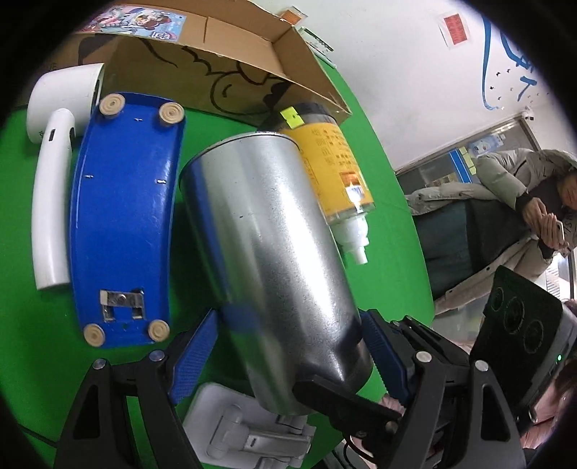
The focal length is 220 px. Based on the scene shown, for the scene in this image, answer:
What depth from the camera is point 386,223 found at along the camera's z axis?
15.05 inches

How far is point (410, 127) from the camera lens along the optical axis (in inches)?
55.44

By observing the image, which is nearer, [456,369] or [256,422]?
[456,369]

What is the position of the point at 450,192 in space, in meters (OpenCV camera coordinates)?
(0.553, -0.190, 0.596)

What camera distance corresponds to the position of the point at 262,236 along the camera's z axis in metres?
0.10

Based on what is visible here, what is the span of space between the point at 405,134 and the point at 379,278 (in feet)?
5.86

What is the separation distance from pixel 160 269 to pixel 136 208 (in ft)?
0.11

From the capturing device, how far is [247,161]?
102 millimetres

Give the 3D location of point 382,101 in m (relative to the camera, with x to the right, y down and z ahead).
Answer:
(0.609, -0.956, 1.115)

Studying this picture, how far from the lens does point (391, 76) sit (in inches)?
35.14

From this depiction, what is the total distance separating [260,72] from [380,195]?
1.130 feet

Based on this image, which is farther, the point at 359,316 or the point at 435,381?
the point at 359,316

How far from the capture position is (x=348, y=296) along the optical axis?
0.11 meters

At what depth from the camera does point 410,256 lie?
1.454 ft

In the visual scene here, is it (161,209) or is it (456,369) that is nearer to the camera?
(456,369)

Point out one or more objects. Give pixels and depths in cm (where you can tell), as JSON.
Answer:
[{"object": "green worktop", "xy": [389, 201], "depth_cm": 44.5}, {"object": "white hair dryer", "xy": [53, 173]}, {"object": "grey plastic holder", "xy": [252, 429]}, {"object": "silver metal can", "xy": [274, 259], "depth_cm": 10.0}, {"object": "picture card", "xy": [136, 21]}, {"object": "yellow-labelled jar", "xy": [331, 155], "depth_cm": 16.0}]

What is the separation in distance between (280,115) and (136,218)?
0.462 ft

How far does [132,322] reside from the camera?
3.45 inches
